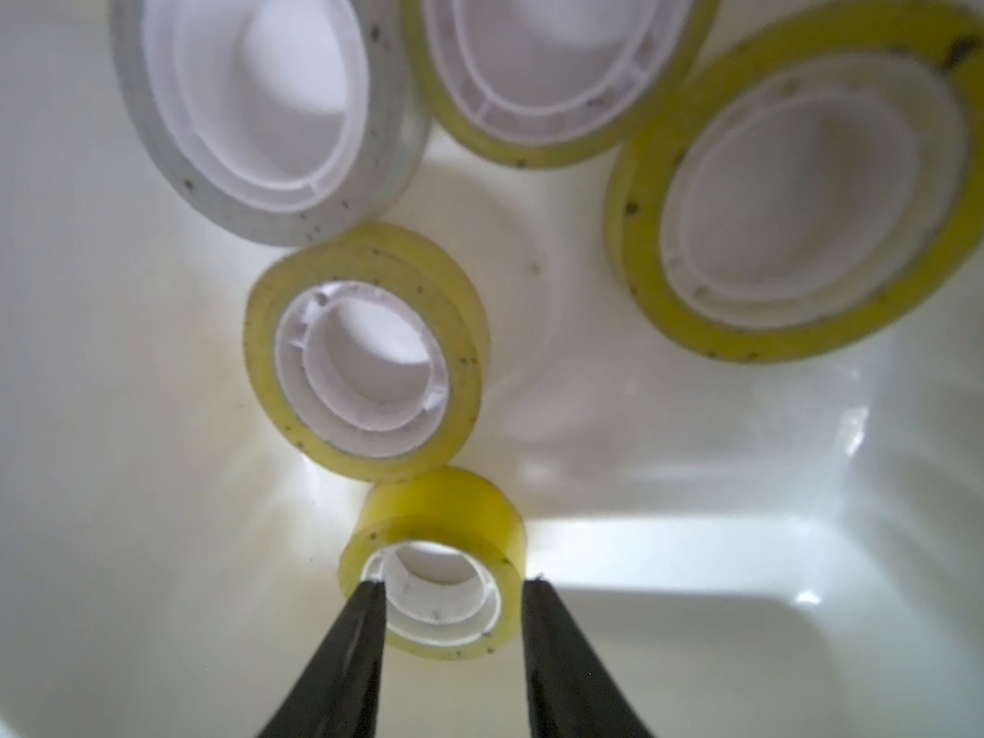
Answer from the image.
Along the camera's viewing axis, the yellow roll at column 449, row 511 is 8.7 centimeters out.
